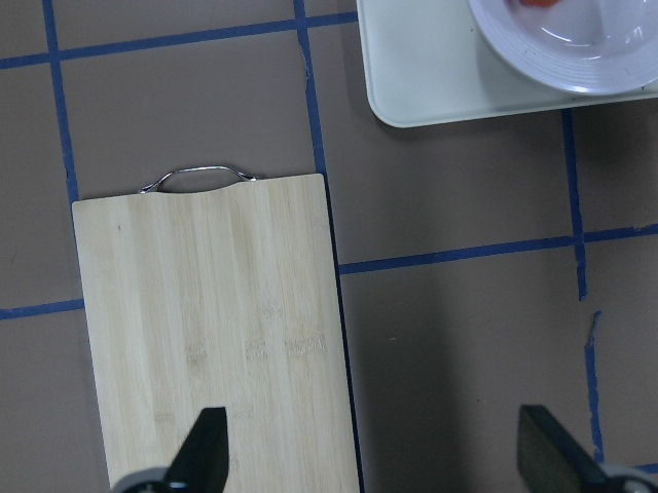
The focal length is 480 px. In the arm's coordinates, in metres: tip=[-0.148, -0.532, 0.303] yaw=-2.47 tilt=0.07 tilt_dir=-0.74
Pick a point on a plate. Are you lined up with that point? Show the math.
Plate: pixel (583, 46)
Spot straight below the gripper: (348, 293)
Error right in the image: about 0.226 m
Error up in the image: about 0.235 m
Image right, in the arm's axes = (cos(yaw), sin(yaw)) = (cos(-2.47), sin(-2.47)) = (-0.783, -0.622)
Image up, in the arm's axes = (-sin(yaw), cos(yaw)) = (0.622, -0.783)
Move = error right * image right + error up * image up = 0.226 * (-0.783, -0.622) + 0.235 * (0.622, -0.783) = (-0.031, -0.325) m
New position = tip + move = (-0.148, -0.532) + (-0.031, -0.325) = (-0.179, -0.857) m
Distance to move = sqrt((-0.031)^2 + (-0.325)^2) = 0.326 m
Lined up (within 0.02 m)? 0.326 >= 0.02, so no
